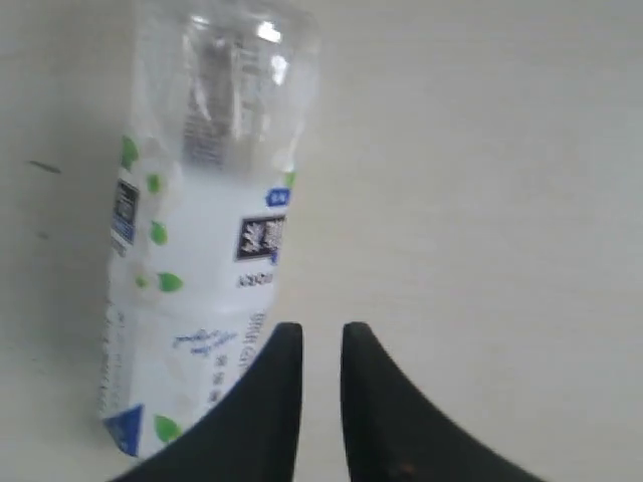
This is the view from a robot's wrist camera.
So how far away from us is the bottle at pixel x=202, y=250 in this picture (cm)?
around 16.5 cm
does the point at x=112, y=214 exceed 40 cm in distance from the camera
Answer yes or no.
no
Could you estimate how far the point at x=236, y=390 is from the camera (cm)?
around 8.5 cm
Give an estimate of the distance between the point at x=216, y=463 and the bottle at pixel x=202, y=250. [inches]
around 4.2 in
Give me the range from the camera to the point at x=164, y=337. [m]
around 0.174 m
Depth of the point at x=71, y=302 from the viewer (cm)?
around 24.0 cm
